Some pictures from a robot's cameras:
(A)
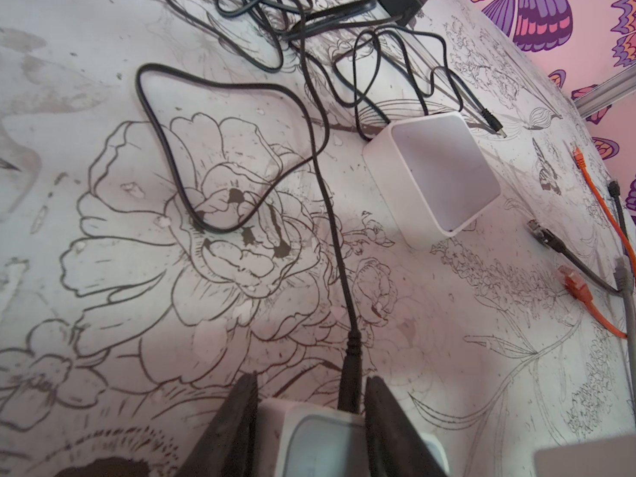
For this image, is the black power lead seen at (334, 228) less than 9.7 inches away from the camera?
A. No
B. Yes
B. Yes
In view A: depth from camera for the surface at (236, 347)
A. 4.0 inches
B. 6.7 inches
A. 4.0 inches
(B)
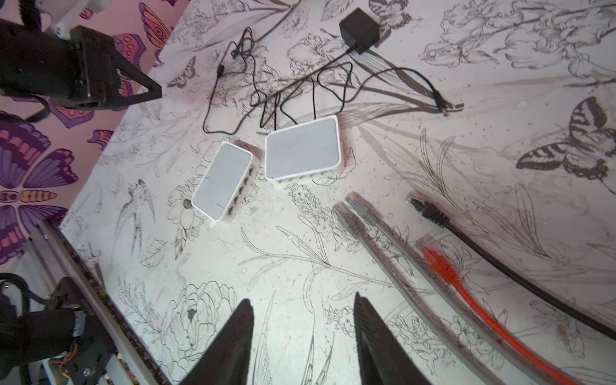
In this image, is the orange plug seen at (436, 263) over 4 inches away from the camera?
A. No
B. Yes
B. Yes
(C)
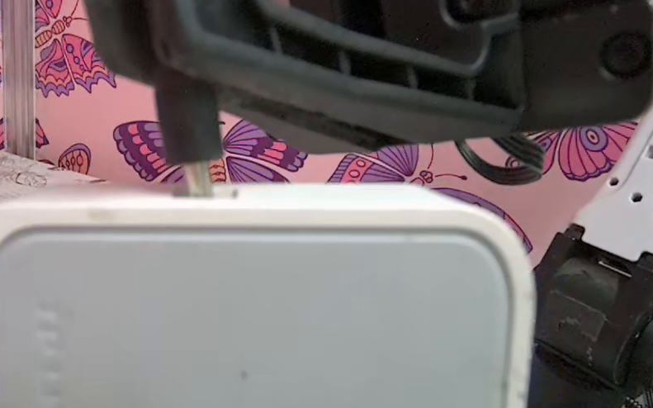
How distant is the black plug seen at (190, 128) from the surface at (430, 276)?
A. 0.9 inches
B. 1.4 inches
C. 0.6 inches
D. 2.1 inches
B. 1.4 inches
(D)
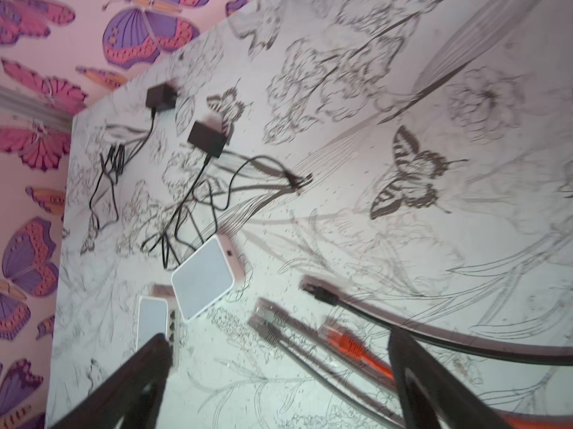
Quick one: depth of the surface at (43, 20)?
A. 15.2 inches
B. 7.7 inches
A. 15.2 inches
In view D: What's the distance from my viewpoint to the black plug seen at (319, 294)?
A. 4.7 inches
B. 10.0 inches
B. 10.0 inches
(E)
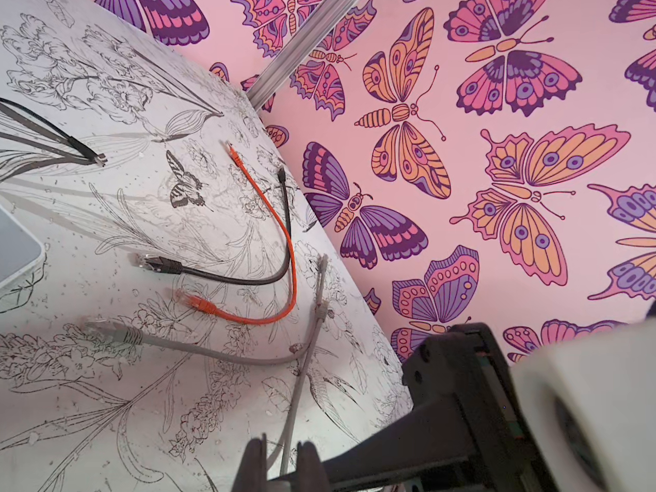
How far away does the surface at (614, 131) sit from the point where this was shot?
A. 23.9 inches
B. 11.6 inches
A. 23.9 inches
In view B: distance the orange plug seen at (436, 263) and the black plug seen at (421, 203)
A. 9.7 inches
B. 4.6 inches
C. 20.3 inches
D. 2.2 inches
D. 2.2 inches
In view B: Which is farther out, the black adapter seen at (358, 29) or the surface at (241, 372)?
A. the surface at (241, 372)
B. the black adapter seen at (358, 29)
B. the black adapter seen at (358, 29)
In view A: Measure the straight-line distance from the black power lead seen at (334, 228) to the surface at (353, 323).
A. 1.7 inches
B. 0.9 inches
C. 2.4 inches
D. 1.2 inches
A. 1.7 inches
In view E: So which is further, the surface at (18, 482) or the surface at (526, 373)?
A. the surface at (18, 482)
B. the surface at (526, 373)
A. the surface at (18, 482)
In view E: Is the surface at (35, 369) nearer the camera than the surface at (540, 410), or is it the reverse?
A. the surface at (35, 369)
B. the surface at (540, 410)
B. the surface at (540, 410)
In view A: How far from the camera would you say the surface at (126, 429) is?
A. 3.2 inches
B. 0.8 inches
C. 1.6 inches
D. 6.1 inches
A. 3.2 inches
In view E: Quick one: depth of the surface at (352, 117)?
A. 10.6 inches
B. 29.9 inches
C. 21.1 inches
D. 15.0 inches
B. 29.9 inches
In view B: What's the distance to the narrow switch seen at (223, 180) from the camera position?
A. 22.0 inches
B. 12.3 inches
B. 12.3 inches
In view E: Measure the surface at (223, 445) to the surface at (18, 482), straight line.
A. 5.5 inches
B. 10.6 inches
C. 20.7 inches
A. 5.5 inches
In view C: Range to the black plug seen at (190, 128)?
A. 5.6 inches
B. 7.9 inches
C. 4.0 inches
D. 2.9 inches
D. 2.9 inches
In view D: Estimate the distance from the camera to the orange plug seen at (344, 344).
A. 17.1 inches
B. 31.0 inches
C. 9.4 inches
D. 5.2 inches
C. 9.4 inches
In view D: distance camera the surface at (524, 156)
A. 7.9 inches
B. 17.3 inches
A. 7.9 inches
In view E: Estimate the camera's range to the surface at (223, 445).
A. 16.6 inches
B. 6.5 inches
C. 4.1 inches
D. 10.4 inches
D. 10.4 inches
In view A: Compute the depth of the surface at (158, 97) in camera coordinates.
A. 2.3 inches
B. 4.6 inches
B. 4.6 inches
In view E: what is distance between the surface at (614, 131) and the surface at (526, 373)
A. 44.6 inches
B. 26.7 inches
B. 26.7 inches
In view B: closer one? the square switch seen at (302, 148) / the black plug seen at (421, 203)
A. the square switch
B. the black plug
B. the black plug
